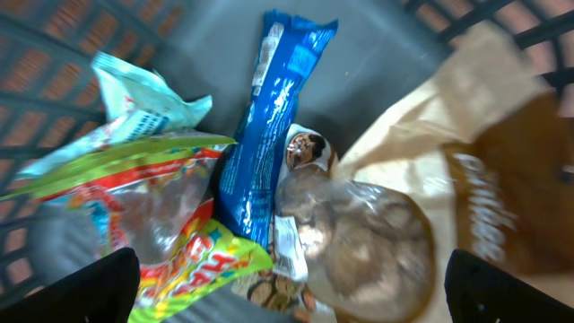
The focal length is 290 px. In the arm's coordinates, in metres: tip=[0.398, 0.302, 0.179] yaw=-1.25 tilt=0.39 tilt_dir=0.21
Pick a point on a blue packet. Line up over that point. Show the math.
Blue packet: at (296, 39)
Where the gripper would land: (279, 195)
Offset right in the picture ≈ 0.010 m
Offset up in the picture ≈ 0.110 m
Picture right, in the arm's axes = (cos(yaw), sin(yaw)) = (cos(-1.25), sin(-1.25)) = (0.315, -0.949)
Picture up, in the arm's axes = (-sin(yaw), cos(yaw)) = (0.949, 0.315)
Move = offset right · picture right + offset up · picture up = 0.010 · (0.315, -0.949) + 0.110 · (0.949, 0.315) = (0.108, 0.025) m
Goal = tip + move = (0.398, 0.302) + (0.108, 0.025) = (0.506, 0.327) m
Length of the move = √(0.108² + 0.025²) = 0.111 m
Lined up before the move (within 0.02 m)? 0.111 ≥ 0.02, so no
